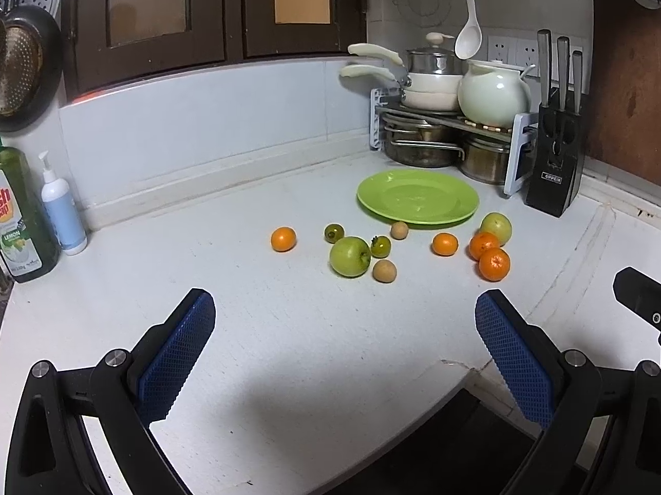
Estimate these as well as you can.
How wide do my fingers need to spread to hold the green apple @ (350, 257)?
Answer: The estimated width of the green apple @ (350, 257) is 2.0 in.
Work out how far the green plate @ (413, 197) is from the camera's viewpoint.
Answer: The camera is separated from the green plate @ (413, 197) by 22.9 in.
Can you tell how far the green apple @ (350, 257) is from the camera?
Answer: Measured from the camera, the green apple @ (350, 257) is 14.4 in away.
